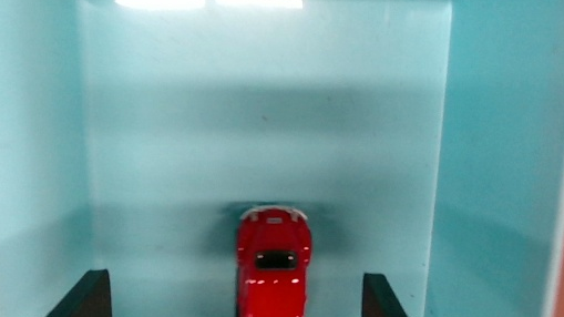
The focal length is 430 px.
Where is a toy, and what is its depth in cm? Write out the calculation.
Position in the image: (272, 304)
Endpoints: (238, 289), (306, 290)
Span in the image = √((306 − 238)² + (290 − 289)²) = 68 px
True span ≈ 3.7 cm
Distance = focal length × true span ÷ span in the image = 430 × 3.7 ÷ 68 = 23.4 cm
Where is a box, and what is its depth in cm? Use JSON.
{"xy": [12, 139], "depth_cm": 18.7}
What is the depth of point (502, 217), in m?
0.212
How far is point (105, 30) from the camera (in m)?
0.246
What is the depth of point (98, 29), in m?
0.246
